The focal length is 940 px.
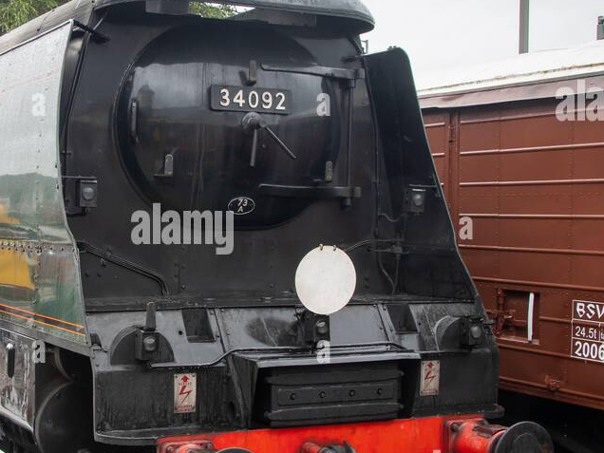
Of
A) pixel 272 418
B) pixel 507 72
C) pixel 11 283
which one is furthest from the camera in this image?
pixel 507 72

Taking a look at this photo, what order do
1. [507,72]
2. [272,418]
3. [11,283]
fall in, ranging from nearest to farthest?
1. [272,418]
2. [11,283]
3. [507,72]

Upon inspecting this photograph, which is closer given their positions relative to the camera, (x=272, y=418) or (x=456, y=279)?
(x=272, y=418)

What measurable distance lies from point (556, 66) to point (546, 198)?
0.95m

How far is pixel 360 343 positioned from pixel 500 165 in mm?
2679

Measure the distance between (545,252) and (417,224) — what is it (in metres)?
1.45

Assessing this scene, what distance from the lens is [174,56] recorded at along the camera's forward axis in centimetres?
532

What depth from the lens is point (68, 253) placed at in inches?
185

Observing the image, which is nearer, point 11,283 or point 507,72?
point 11,283

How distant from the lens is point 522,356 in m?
7.18

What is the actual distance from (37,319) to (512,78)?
413 centimetres

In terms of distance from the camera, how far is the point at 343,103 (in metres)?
5.91

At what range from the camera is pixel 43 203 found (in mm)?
5030

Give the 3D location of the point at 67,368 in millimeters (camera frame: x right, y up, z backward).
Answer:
(-1316, -802, -5146)

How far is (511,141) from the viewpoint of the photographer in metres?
7.41

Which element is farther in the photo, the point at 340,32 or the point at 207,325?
the point at 340,32

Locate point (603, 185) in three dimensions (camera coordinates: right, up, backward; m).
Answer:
(2.02, 0.27, -6.69)

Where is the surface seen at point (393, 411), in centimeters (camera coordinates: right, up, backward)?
(49, -100, -511)

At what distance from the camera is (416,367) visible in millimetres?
5254

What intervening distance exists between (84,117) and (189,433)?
183 centimetres

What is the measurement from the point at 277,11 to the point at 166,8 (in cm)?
72

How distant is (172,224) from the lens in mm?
5378

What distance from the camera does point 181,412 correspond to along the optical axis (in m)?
4.66
